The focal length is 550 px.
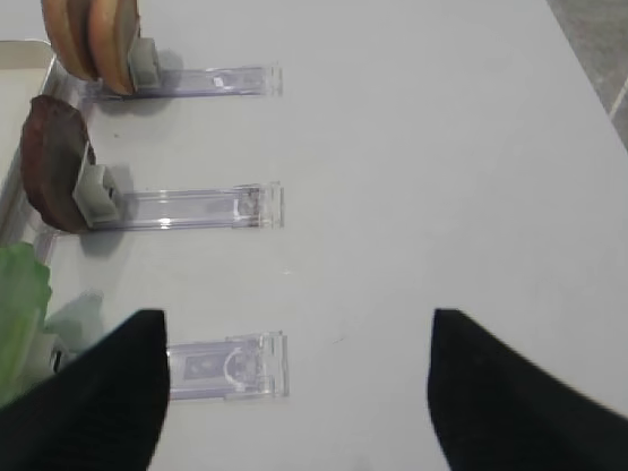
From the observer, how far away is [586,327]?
0.353 meters

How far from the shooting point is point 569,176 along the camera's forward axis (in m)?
0.427

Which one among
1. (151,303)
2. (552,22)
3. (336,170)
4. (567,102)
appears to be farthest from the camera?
(552,22)

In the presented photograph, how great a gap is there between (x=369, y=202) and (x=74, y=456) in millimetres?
352

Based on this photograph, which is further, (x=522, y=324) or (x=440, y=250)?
(x=440, y=250)

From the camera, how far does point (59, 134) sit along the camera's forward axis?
0.352m

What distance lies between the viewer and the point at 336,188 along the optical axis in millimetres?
422

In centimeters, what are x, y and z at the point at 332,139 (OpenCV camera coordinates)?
(1.5, -7.9, 45.4)

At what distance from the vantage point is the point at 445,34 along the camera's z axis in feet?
1.763

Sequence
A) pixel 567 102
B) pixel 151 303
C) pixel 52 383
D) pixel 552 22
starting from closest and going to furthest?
pixel 52 383 → pixel 151 303 → pixel 567 102 → pixel 552 22

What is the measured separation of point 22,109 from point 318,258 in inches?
11.89

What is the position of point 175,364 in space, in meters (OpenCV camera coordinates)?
(-0.085, 0.079, 0.338)

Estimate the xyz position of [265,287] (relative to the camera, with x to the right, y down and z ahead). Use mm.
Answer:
(-33, 35, 371)

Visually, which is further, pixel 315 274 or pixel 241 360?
pixel 315 274

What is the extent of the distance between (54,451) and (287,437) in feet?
0.853

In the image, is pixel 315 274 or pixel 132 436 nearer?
pixel 132 436

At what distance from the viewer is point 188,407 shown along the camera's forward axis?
0.322m

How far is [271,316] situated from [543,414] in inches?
11.33

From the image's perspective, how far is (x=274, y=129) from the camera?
0.462m

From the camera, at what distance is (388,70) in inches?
19.91

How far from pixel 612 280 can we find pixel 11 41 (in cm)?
52.5

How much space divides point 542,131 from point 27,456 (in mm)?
462

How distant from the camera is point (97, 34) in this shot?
1.365 ft
